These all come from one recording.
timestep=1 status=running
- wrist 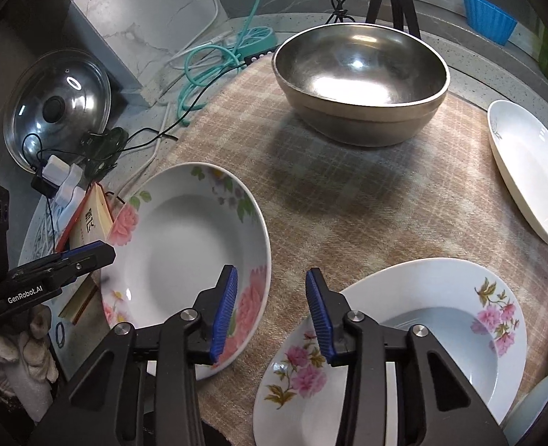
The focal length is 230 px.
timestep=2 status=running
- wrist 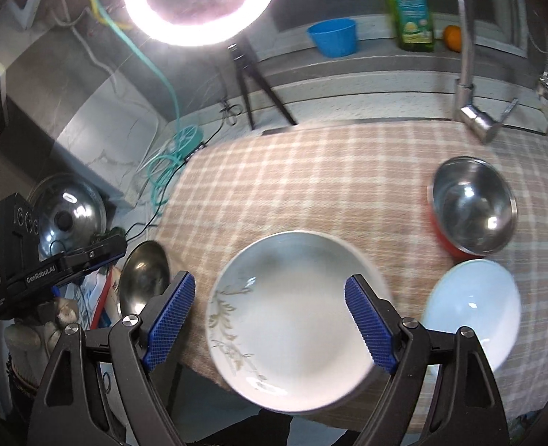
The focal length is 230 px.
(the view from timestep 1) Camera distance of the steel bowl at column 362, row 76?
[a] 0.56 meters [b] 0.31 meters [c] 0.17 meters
c
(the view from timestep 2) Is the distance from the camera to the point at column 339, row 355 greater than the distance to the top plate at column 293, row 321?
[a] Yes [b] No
b
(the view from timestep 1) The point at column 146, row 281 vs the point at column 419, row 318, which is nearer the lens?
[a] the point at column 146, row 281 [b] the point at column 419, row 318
b
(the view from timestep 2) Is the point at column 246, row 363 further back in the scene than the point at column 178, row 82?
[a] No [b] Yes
a
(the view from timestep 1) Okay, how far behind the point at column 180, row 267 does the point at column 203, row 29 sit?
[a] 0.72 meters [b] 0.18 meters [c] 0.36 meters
b
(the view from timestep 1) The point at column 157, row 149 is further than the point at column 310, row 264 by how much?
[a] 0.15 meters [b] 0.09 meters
a
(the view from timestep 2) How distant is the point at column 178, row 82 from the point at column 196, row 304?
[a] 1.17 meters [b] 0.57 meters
b
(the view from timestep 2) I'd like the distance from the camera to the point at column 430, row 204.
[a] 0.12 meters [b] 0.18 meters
b
